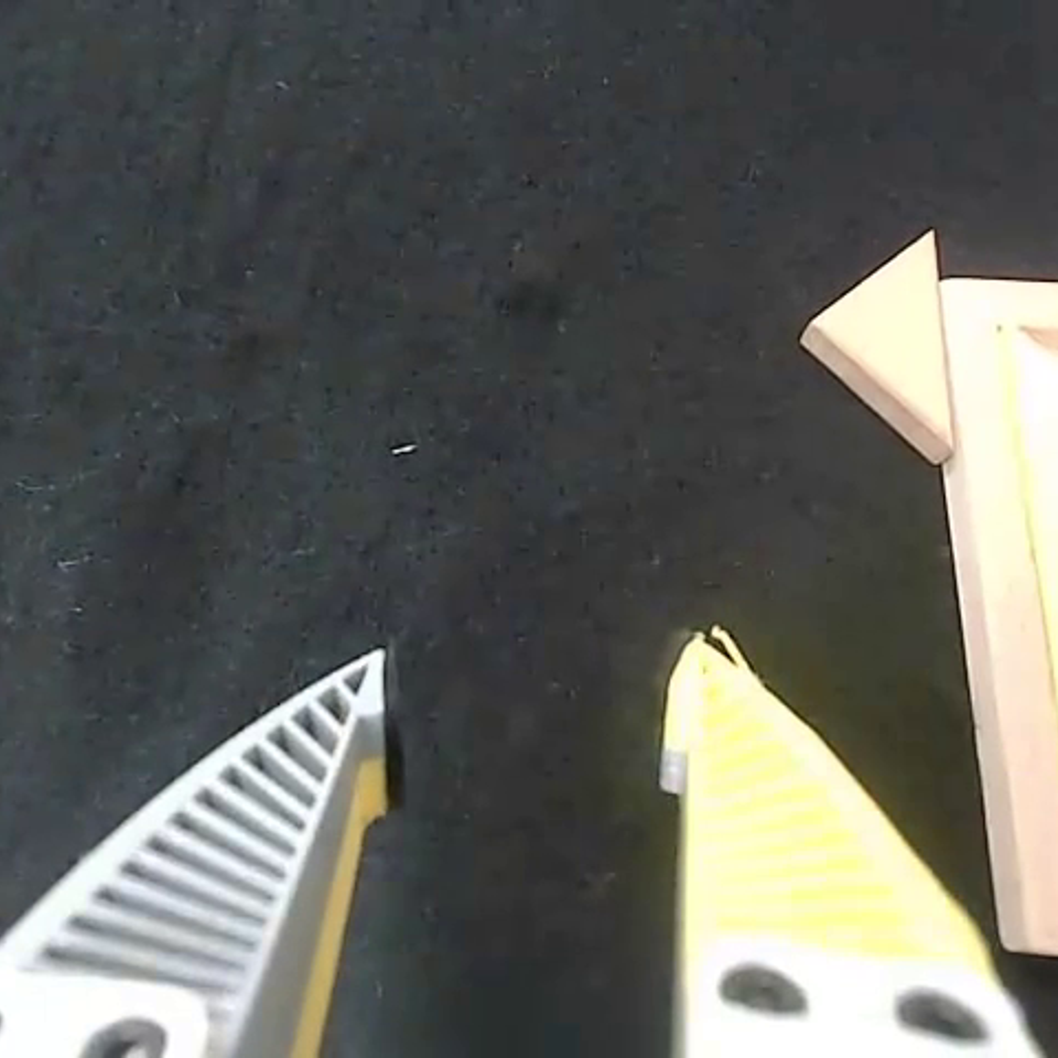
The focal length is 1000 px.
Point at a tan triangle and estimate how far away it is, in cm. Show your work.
Location: (878, 340)
Endpoints: (815, 357), (945, 346)
Size in pixels = √((945 − 815)² + (357 − 346)²) = 130 px
True size ≈ 2.3 cm
Distance = focal length × true size ÷ size in pixels = 1000 × 2.3 ÷ 130 = 17.7 cm
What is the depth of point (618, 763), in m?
0.17
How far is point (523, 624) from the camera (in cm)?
17.6
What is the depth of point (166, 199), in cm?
20.9
